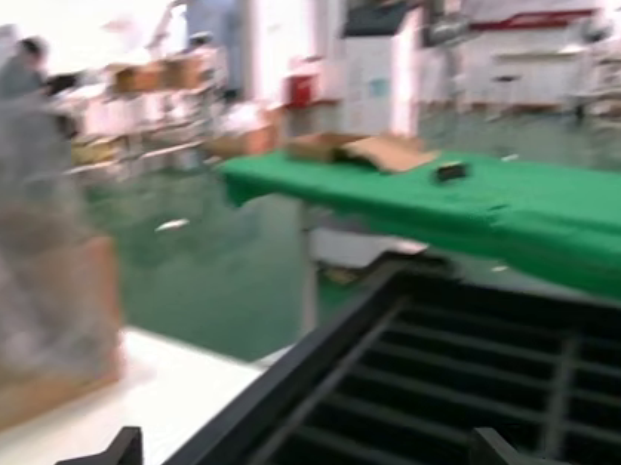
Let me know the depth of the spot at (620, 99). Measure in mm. Somewhere near 5972 millimetres.
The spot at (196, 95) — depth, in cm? The depth is 580.6 centimetres.
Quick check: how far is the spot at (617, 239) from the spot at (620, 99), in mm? It comes to 5684 millimetres.
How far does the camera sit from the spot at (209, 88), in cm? It's 570.9 centimetres away.
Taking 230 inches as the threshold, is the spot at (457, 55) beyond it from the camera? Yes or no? No.
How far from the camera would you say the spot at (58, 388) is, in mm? Looks like 582 millimetres.
